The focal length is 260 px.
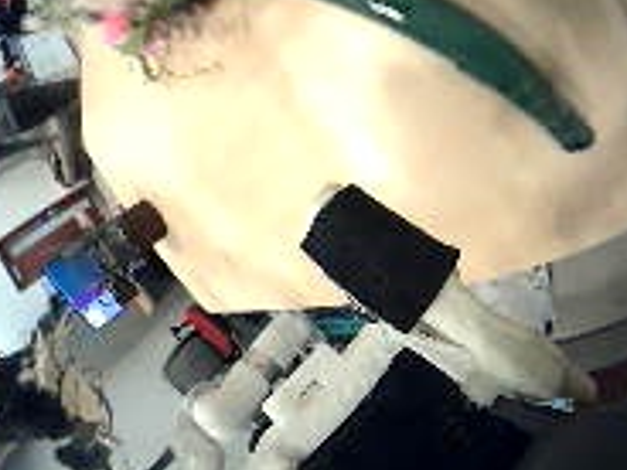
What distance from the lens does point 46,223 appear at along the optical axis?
2.716 m

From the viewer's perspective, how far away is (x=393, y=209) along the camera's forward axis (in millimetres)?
263

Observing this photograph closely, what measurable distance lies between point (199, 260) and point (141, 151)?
0.298m

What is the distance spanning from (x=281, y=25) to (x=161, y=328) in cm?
318.0

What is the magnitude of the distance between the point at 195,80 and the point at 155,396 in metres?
2.755

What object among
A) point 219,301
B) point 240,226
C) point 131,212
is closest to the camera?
point 240,226

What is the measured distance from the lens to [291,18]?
182mm

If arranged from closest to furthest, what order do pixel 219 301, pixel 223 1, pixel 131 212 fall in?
pixel 223 1 < pixel 131 212 < pixel 219 301

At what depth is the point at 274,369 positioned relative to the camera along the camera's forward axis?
51.9cm

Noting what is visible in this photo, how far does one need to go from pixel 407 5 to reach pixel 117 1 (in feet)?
0.714

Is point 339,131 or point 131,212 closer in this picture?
point 339,131

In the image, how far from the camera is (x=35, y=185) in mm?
2581

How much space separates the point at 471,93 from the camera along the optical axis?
16.4cm

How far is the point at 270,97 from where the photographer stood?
0.245 metres

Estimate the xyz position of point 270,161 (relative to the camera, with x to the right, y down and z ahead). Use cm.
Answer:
(-5.1, -8.9, 30.2)

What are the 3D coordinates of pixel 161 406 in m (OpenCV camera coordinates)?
(-1.298, 1.640, 1.862)

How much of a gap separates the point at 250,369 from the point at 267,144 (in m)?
0.449

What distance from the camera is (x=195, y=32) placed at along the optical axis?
22.5 centimetres

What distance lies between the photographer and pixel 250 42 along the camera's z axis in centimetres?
21.2

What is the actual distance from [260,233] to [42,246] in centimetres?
462.6

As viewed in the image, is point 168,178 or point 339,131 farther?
point 168,178

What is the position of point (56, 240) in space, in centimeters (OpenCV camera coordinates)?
(-400.5, 22.7, 281.3)

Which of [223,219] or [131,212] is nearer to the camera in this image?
[223,219]
